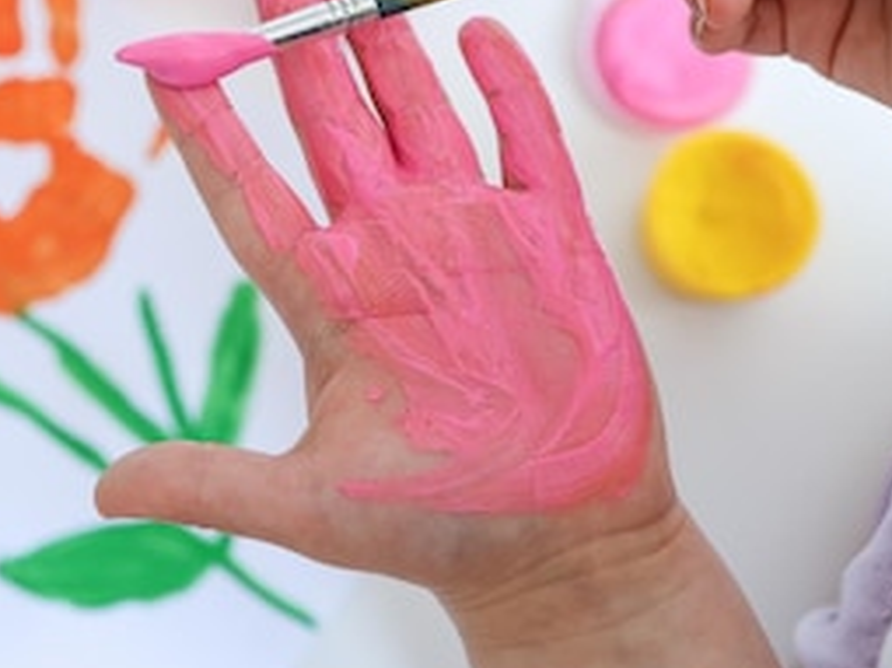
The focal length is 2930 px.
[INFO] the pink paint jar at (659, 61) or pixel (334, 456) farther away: the pink paint jar at (659, 61)
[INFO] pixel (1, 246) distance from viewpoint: 601 mm
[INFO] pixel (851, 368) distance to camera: 587 mm
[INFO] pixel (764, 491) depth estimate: 582 mm
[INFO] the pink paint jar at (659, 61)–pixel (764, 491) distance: 89 mm
